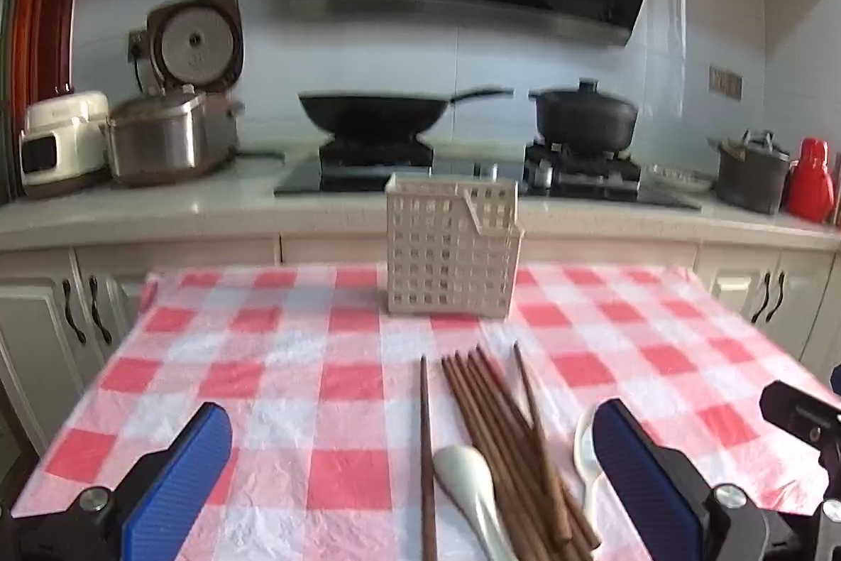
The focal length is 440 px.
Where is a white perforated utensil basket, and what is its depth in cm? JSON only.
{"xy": [451, 231], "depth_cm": 46.0}
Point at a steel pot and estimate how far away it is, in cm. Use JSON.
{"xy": [167, 138], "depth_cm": 71.4}
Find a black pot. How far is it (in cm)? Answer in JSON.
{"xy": [582, 118], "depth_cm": 79.5}
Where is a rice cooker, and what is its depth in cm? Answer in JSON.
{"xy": [61, 141], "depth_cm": 68.2}
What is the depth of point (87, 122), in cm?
73.4
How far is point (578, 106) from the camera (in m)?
0.785
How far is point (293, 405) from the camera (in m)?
0.353
